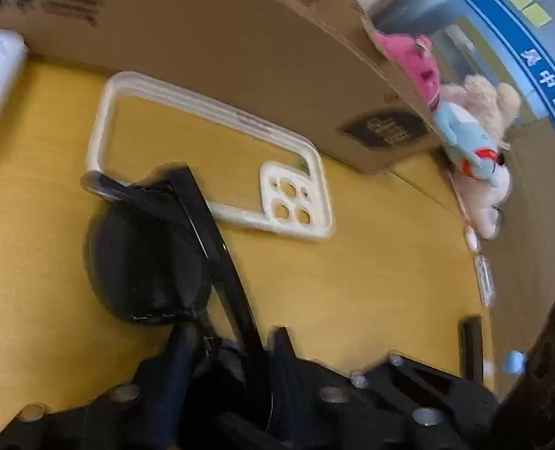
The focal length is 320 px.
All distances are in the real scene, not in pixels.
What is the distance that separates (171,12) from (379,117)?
0.15 meters

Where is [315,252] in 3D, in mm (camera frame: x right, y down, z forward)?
(24, 17, 201)

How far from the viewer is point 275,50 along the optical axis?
5.62 inches

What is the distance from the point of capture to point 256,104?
7.23 inches

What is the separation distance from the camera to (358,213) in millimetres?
258

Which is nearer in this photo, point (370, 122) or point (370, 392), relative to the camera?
point (370, 392)

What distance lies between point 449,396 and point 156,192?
0.17m

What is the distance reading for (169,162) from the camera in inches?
5.79

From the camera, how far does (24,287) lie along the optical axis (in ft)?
0.28

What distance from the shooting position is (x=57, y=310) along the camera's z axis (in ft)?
0.30

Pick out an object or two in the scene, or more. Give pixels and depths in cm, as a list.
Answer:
- long cardboard box (202, 25): 12.2 cm

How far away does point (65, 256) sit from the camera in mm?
99

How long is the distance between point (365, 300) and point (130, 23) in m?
0.23

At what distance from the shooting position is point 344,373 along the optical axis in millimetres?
183

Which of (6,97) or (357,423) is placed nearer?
(357,423)

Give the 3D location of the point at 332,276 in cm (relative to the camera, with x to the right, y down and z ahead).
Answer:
(3.7, 3.3, 20.5)

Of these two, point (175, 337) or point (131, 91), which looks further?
point (131, 91)
